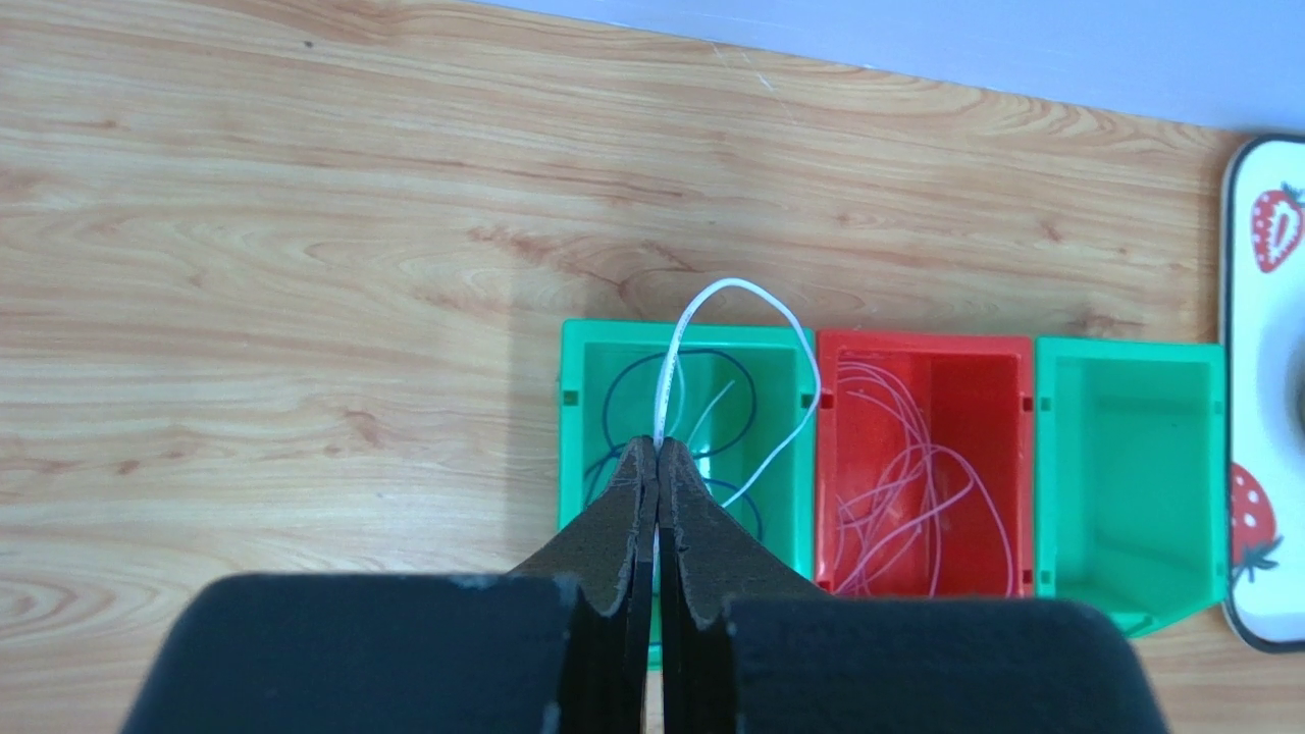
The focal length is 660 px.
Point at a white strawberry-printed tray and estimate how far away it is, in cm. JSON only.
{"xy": [1266, 171], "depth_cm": 46.0}
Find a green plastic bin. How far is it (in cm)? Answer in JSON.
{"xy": [1130, 447], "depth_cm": 40.5}
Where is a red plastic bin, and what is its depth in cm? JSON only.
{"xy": [962, 373], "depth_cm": 38.0}
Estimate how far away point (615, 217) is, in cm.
38.0
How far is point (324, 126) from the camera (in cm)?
35.1
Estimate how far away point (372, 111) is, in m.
0.356
